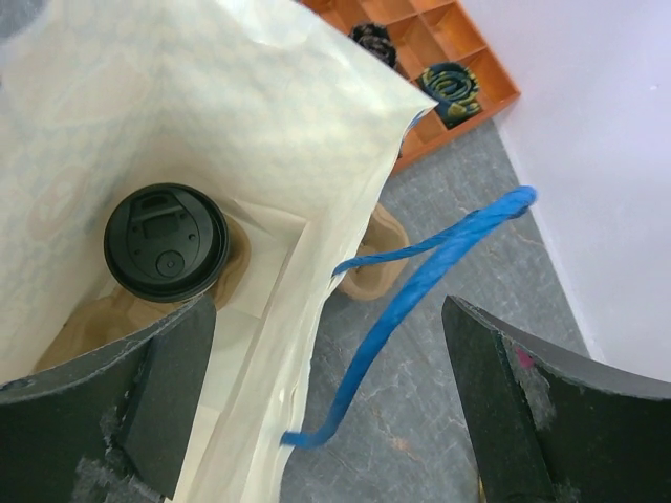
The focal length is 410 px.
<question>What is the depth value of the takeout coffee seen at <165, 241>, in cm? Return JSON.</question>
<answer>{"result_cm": 28.8}</answer>
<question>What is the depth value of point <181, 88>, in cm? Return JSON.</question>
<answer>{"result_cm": 26.7}</answer>
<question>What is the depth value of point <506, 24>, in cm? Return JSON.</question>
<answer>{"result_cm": 59.8}</answer>
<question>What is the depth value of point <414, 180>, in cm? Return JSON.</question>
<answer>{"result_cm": 55.0}</answer>
